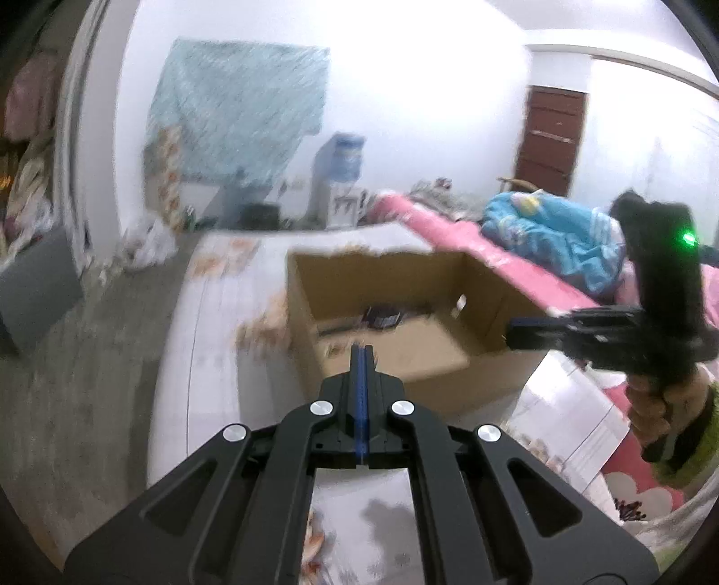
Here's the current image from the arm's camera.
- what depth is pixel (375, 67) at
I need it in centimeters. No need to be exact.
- 165cm
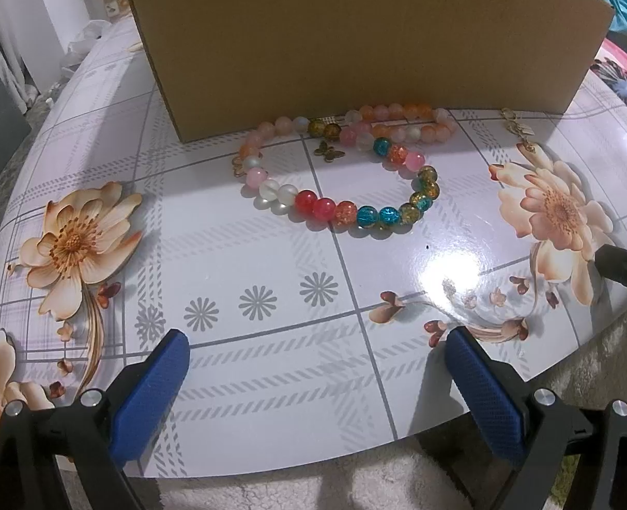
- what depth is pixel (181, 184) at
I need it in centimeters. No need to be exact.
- 15cm
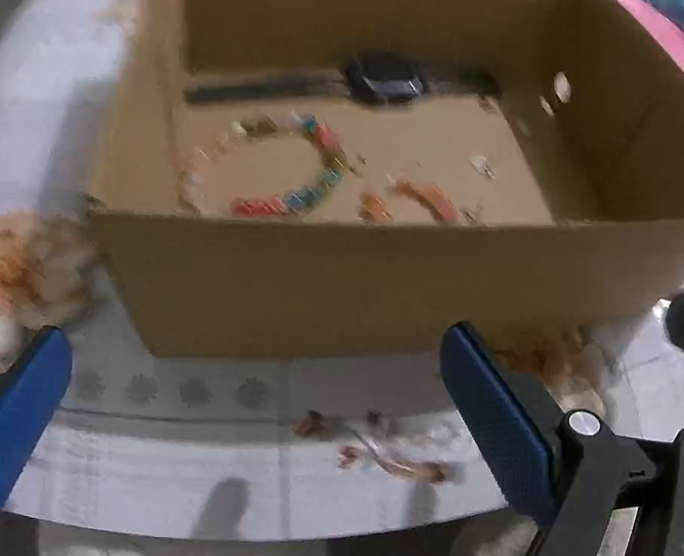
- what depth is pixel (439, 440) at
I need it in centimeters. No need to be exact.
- 20cm
